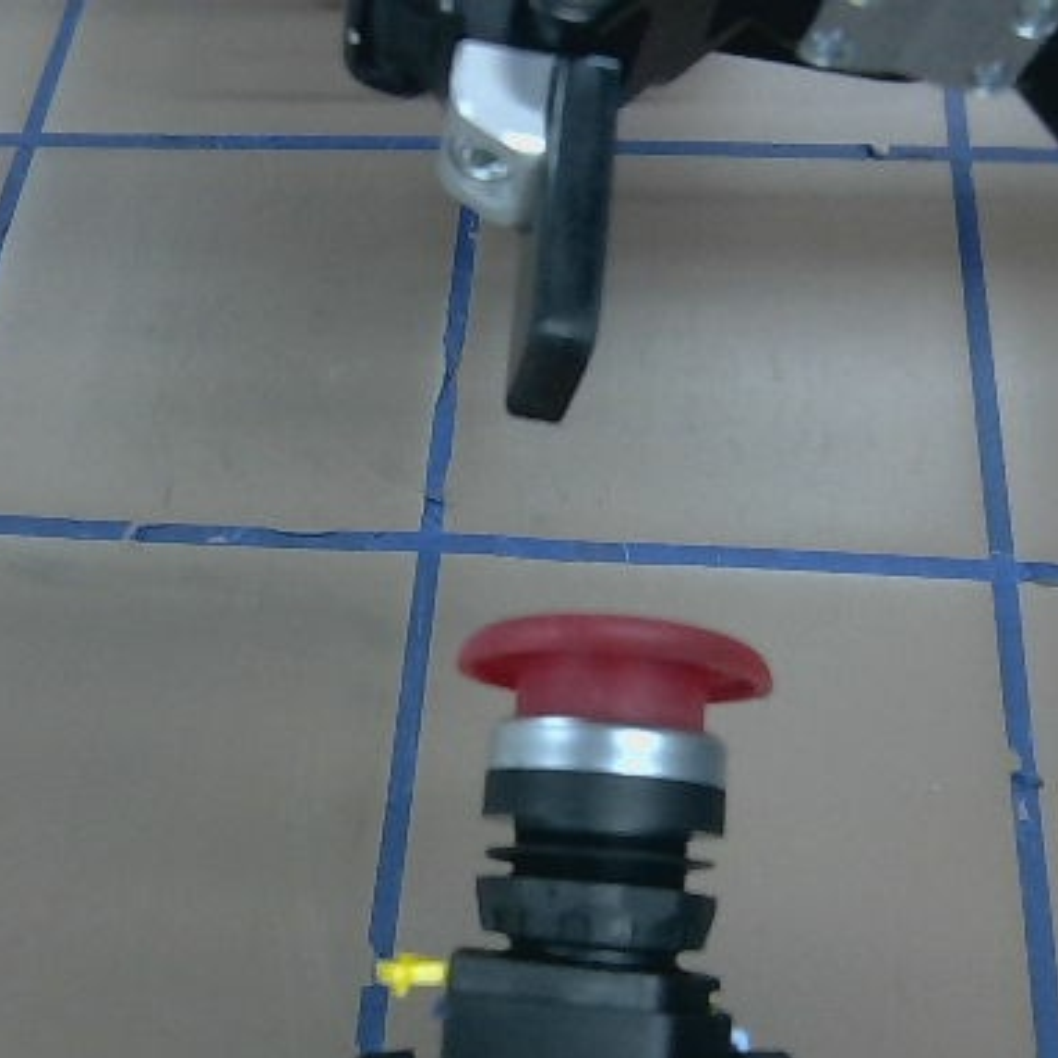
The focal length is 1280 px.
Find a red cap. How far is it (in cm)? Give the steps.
Pixel: (594, 666)
Endpoints: (460, 656), (772, 683)
Size in the image = √((772 − 460)² + (683 − 656)²) = 313 px
True size ≈ 3.6 cm
Depth = focal length × true size ÷ size in the image = 1280 × 3.6 ÷ 313 = 14.7 cm
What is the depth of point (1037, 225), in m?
0.615
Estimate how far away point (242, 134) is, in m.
0.672
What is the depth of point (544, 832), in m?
0.143
